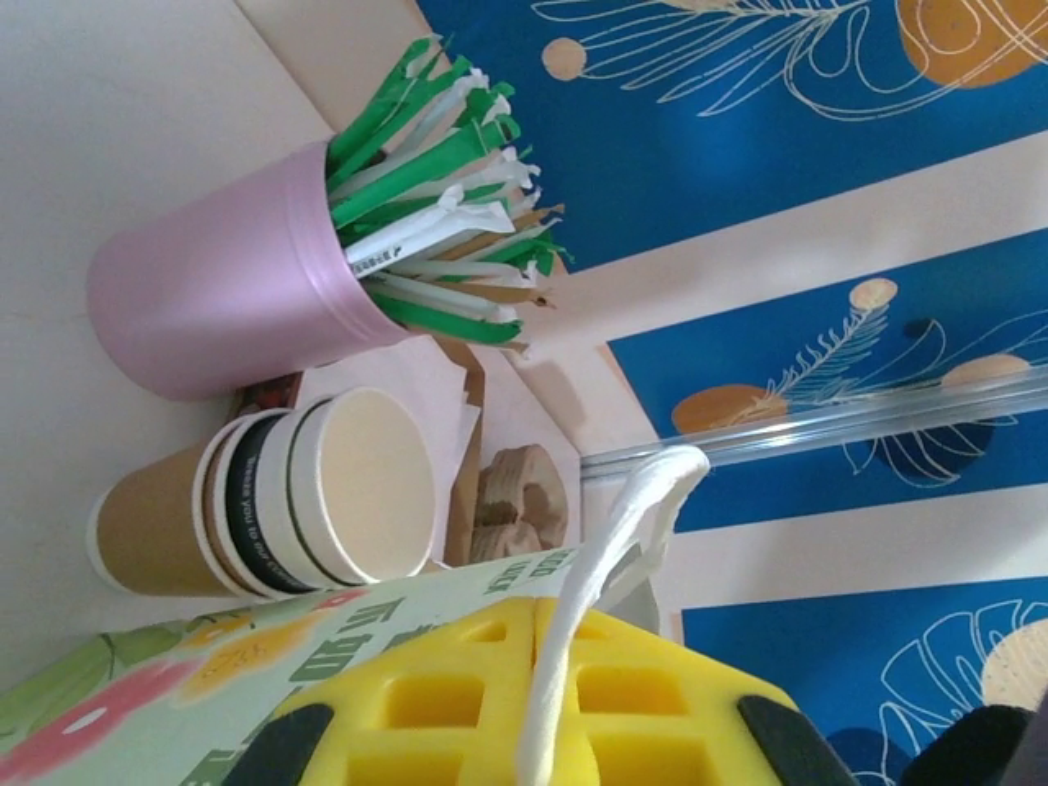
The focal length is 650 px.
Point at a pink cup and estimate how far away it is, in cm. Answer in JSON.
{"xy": [231, 293], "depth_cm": 30.4}
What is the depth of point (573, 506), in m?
0.95
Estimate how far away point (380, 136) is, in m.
0.28
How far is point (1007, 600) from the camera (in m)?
0.73
